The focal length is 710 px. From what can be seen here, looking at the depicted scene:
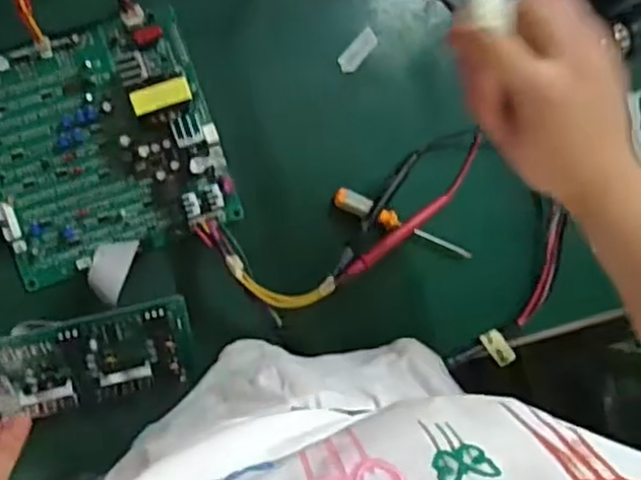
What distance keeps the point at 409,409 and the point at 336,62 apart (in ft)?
1.259

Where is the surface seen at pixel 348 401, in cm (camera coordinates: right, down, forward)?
(1.8, 10.2, 44.8)

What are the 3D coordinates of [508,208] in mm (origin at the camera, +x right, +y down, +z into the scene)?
(163, -27, 635)

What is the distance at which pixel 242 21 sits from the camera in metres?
0.585

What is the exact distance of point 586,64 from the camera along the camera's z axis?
42.2cm

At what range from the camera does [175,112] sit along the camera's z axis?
1.719ft

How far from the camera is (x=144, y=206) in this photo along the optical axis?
55.6cm

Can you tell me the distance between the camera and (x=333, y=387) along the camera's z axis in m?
0.473

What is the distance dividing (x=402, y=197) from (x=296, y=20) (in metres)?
0.172

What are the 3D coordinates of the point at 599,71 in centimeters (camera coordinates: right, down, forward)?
(16.2, -9.8, 42.7)

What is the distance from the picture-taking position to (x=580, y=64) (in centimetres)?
42.1

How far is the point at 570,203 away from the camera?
0.439m

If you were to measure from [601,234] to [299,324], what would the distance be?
237 millimetres

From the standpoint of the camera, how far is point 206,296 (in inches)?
23.07

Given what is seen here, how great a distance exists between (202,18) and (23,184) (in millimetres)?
195

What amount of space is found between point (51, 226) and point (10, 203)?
35 millimetres

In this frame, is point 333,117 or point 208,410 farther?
point 333,117

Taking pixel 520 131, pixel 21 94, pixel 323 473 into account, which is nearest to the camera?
pixel 323 473

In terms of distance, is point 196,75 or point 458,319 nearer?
point 196,75

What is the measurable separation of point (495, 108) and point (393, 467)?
0.855 ft

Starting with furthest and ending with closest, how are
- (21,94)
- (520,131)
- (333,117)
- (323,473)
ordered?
(333,117)
(21,94)
(520,131)
(323,473)

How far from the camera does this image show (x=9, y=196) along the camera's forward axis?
53.0cm
